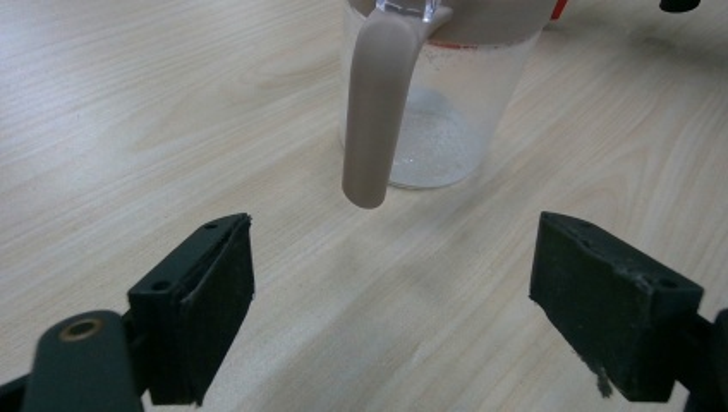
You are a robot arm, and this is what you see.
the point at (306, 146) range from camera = 19.5 centimeters
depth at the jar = 13.9 centimeters
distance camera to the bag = not in this picture
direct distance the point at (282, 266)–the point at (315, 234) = 2.0 centimeters
